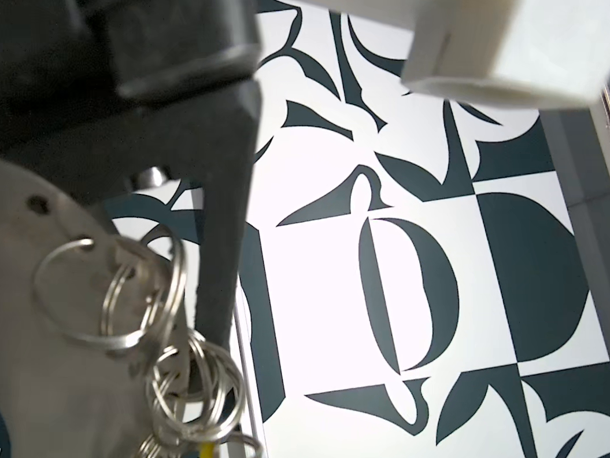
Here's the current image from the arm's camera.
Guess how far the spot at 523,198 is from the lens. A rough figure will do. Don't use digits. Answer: Twenty-eight inches.
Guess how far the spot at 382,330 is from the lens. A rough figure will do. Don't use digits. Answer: Twenty-three inches.
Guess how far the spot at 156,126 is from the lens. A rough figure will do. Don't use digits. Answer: Three inches.
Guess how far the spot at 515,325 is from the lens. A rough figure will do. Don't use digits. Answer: Twenty-five inches.
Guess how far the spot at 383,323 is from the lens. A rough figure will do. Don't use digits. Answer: Twenty-four inches.
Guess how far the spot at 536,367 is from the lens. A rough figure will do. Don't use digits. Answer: Twenty-five inches.
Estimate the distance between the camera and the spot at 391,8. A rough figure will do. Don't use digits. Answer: Four inches.
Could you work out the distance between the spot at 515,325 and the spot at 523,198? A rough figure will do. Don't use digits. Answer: Seven inches.
